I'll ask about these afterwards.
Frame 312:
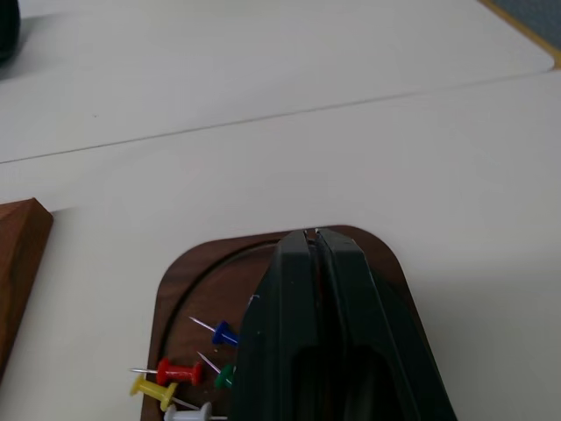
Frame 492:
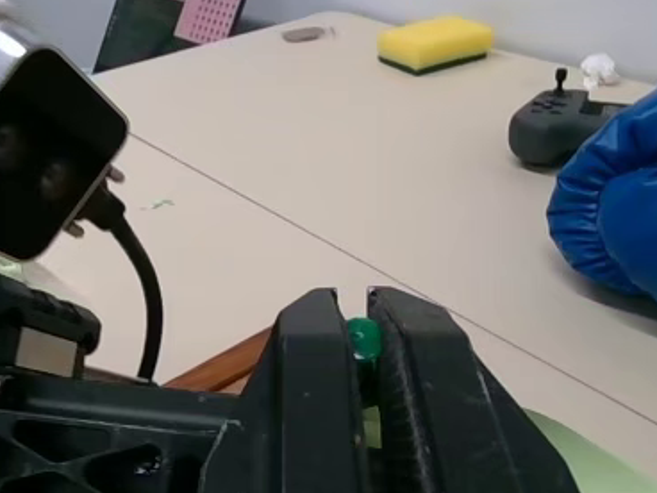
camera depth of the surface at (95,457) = 9.9 cm
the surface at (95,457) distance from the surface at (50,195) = 6.0 cm
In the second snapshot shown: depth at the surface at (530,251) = 41.7 cm
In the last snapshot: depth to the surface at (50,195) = 13.7 cm
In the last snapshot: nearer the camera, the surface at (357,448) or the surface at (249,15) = The surface at (357,448)
